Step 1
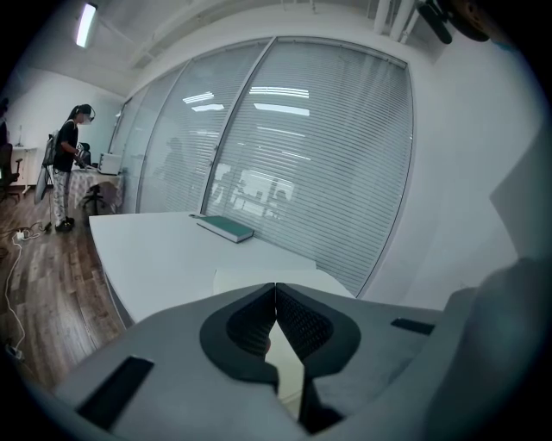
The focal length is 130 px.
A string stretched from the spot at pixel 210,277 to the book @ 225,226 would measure 331 millimeters.
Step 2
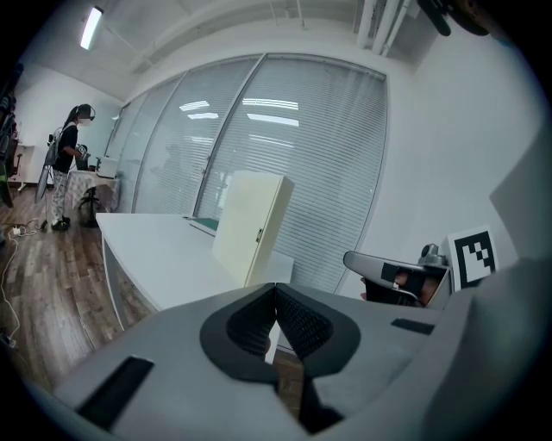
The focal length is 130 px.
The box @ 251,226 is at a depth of 336 millimeters.
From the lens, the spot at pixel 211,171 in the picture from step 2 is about 819 millimeters away.
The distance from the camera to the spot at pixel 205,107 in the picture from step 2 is 813 millimeters.
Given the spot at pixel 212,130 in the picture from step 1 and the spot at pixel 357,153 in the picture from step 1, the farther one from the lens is the spot at pixel 212,130 in the picture from step 1.
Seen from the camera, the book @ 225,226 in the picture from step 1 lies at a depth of 592 millimeters.
